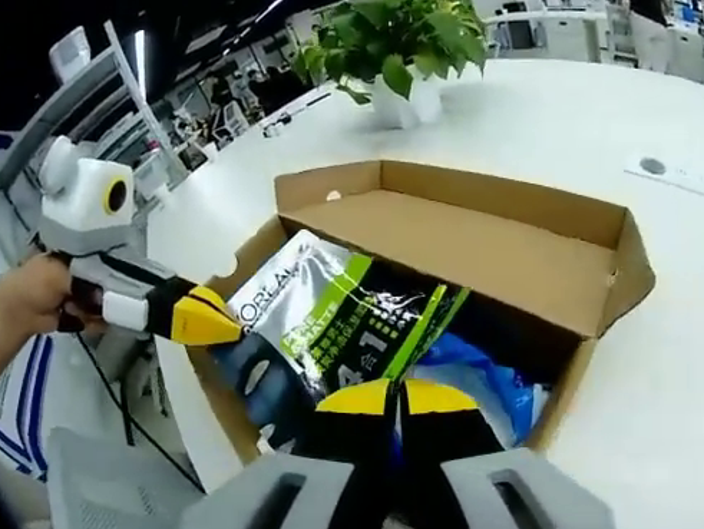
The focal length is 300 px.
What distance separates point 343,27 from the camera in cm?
37.5

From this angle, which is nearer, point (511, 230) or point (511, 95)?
point (511, 230)

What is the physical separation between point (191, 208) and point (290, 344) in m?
0.870

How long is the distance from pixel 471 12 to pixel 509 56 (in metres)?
3.894

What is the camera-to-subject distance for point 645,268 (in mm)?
87

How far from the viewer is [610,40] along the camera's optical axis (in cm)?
127.6

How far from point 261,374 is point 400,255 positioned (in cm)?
12.1

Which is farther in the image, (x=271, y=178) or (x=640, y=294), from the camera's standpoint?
(x=271, y=178)

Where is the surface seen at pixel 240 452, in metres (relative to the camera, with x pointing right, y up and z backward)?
(-0.068, -0.108, -0.142)

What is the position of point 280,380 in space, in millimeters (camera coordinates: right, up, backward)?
(-46, -71, -174)

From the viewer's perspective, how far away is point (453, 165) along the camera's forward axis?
0.396 metres

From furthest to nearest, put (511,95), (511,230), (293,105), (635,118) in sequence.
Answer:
1. (293,105)
2. (511,95)
3. (635,118)
4. (511,230)

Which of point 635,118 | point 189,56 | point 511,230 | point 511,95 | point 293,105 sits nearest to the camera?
point 511,230

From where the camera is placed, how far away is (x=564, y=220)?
8.52 inches

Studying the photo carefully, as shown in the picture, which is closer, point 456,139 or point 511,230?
point 511,230

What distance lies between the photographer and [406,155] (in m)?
0.474

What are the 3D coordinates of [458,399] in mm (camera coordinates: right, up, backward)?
(33, -44, -87)

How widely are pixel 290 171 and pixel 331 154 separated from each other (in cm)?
10.5

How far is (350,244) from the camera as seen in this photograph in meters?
0.219

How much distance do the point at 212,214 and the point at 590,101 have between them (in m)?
0.880

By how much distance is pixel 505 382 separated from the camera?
0.139 m

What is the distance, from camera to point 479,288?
15.0cm

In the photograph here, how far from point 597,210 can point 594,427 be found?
175mm
